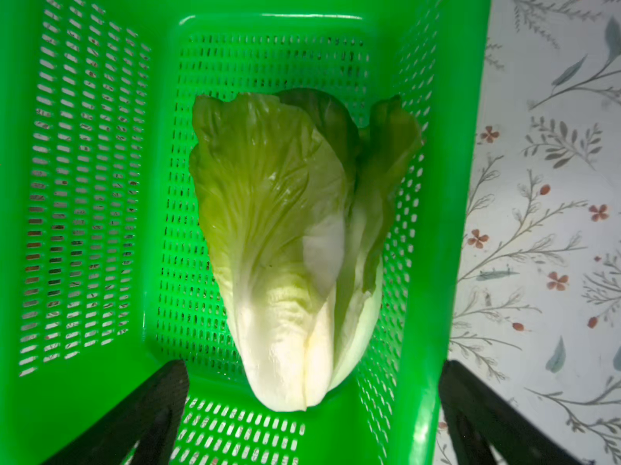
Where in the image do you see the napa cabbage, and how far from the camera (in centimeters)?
(289, 241), 13.3 centimeters

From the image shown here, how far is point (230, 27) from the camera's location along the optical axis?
22.5cm

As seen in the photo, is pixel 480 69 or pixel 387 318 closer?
pixel 480 69

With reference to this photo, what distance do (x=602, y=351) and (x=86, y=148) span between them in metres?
0.402

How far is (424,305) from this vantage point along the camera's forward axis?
0.119 metres

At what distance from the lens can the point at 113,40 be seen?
19.6 centimetres

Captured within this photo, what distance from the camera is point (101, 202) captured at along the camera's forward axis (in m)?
0.205

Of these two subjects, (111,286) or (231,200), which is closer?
(231,200)

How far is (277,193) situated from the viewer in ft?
0.433

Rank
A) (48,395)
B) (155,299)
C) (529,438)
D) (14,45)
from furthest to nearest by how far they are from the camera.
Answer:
(155,299)
(48,395)
(14,45)
(529,438)

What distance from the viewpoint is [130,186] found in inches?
8.84

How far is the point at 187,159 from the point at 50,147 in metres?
0.088

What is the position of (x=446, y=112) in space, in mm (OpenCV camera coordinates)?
(61, -50, 115)

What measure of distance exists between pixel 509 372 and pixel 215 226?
0.239m

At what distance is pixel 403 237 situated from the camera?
0.141 m

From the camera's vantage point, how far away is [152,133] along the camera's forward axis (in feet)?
0.765

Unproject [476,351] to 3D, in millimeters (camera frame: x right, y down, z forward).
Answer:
(130, 87, 205)

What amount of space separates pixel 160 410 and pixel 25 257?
16.5cm
